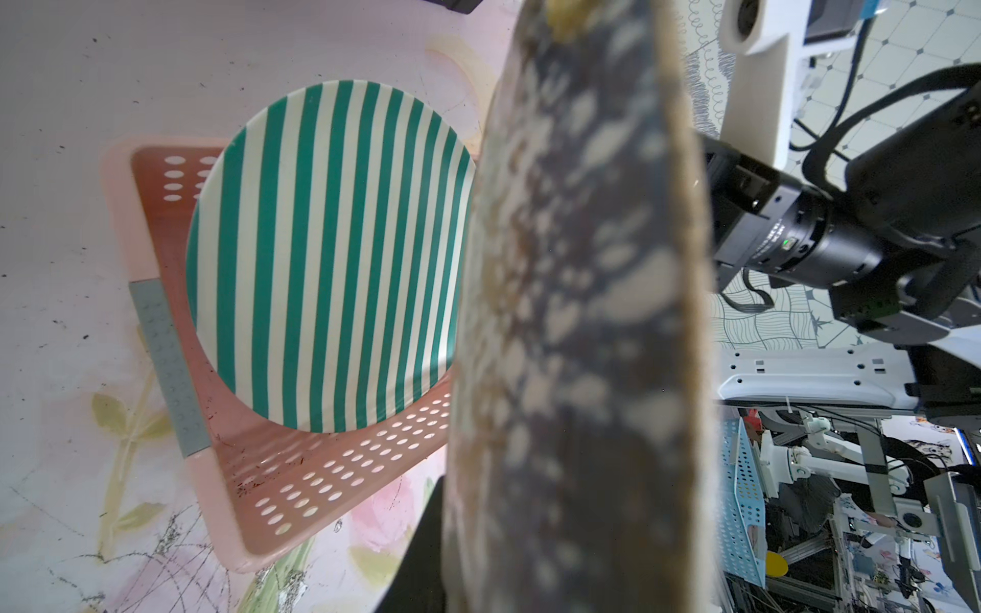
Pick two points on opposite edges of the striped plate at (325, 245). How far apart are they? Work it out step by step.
Real size ≈ 22.4 cm
Edges: (305, 429), (345, 81)
Size in pixels = √((345 - 305)² + (429 - 81)²) = 350 px
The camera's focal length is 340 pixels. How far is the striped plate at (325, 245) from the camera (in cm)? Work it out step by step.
Depth = focal length · real size / size in pixels = 340 · 22.4 / 350 = 21.8 cm
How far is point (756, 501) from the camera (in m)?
0.866
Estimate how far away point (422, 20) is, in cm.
40.7
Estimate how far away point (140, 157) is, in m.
0.164
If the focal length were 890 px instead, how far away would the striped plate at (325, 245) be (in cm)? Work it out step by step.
Depth = focal length · real size / size in pixels = 890 · 22.4 / 350 = 57.0 cm
